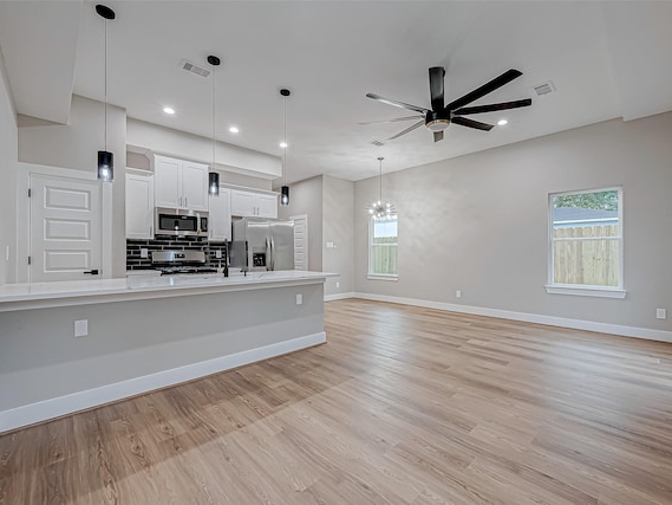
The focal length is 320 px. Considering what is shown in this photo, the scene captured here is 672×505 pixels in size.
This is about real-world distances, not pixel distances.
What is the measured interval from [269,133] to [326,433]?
4.39 metres

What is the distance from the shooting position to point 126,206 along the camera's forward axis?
4.95 m

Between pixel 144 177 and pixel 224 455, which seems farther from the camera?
pixel 144 177

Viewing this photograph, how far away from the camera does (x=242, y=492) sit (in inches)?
65.3

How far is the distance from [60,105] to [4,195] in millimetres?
1212

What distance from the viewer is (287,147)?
19.2ft

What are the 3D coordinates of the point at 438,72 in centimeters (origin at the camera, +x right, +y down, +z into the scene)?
(99, -171, 304)

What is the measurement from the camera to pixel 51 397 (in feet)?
8.04

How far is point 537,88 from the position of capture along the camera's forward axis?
3617mm

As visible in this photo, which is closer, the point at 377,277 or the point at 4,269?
the point at 4,269

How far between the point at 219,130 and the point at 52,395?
12.9ft

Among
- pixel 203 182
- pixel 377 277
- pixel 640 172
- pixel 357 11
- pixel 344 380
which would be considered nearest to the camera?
pixel 357 11

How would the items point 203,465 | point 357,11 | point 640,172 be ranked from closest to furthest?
point 203,465 < point 357,11 < point 640,172

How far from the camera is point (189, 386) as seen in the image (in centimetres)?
297

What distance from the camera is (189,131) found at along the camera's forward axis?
5181 millimetres

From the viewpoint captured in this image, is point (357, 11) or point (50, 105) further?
point (50, 105)

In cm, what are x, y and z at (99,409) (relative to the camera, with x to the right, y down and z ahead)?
(-178, 119, 257)

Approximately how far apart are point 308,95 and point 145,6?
176 cm

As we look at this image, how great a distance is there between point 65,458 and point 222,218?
4429 millimetres

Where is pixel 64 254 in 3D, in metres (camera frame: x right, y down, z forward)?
(-3.19, 0.03, 4.02)

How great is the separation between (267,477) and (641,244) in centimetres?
528

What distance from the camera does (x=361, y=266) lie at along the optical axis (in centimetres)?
818

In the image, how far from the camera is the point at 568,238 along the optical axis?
491 cm
